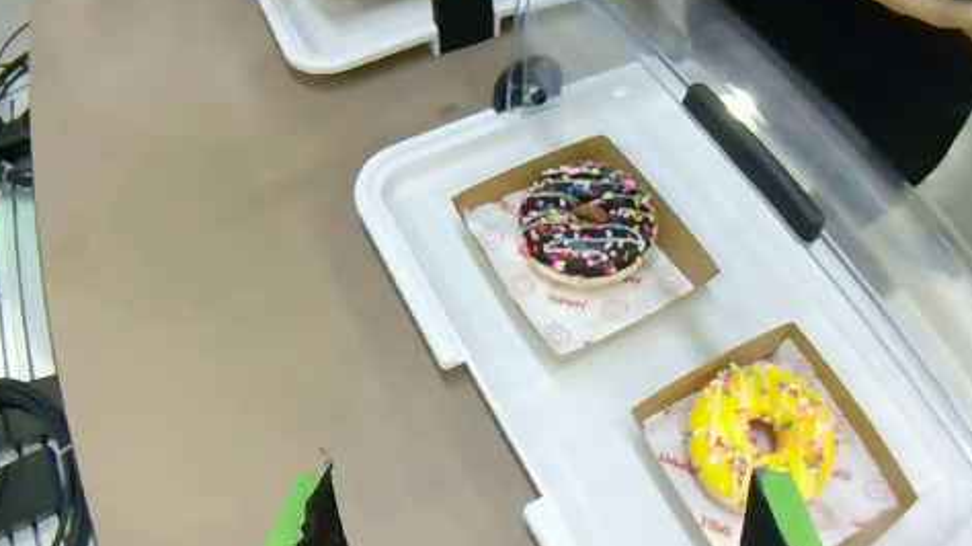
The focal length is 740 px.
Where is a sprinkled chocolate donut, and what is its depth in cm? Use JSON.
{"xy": [589, 226], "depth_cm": 48.7}
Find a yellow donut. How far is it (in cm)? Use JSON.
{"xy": [761, 399], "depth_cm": 42.8}
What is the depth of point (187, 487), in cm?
42.3
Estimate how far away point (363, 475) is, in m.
0.43
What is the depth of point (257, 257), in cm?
51.3
